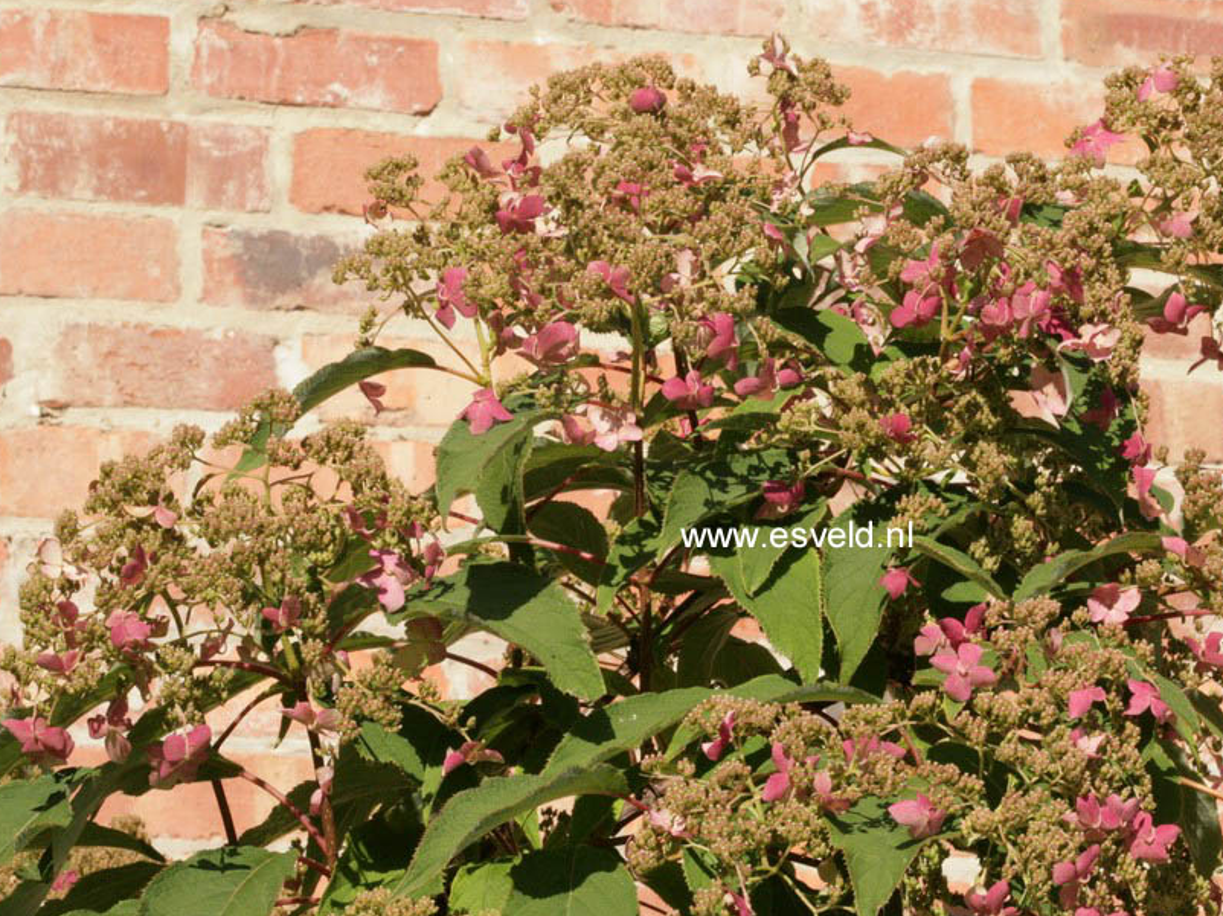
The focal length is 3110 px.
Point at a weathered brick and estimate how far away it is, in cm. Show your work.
Location: (138, 159)
Endpoints: (11, 148), (264, 172)
Apparent size = sqrt((264 - 11)^2 + (172 - 148)^2) = 254 px
Real size ≈ 22.3 cm
Depth = focal length * real size / apparent size = 3110 * 22.3 / 254 = 273.0 cm
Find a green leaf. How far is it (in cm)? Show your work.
Location: (490, 817)
Endpoints: (394, 886), (609, 767)
Apparent size = sqrt((609 - 394)^2 + (886 - 767)^2) = 246 px
Real size ≈ 14.2 cm
Depth = focal length * real size / apparent size = 3110 * 14.2 / 246 = 179.5 cm
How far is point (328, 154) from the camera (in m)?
2.749
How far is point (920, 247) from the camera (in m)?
1.995
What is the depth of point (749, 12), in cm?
284.7
